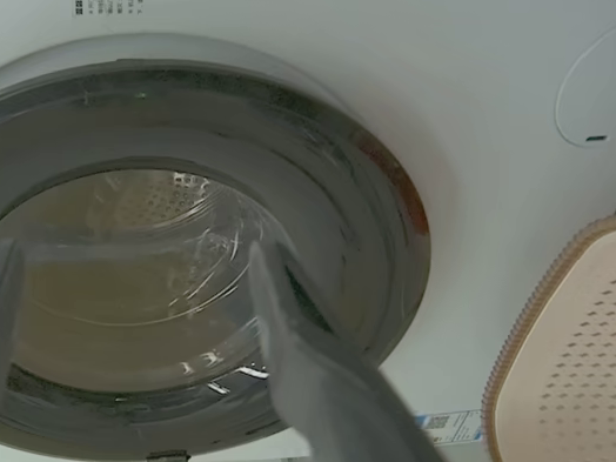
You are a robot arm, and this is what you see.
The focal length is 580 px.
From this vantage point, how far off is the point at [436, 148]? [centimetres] 53.6
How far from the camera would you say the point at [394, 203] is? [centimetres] 47.6
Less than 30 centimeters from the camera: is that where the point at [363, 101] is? no
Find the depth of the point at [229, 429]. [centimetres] 64.9
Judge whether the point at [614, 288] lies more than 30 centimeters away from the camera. yes
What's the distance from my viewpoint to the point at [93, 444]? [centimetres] 61.5
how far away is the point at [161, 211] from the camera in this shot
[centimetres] 55.5
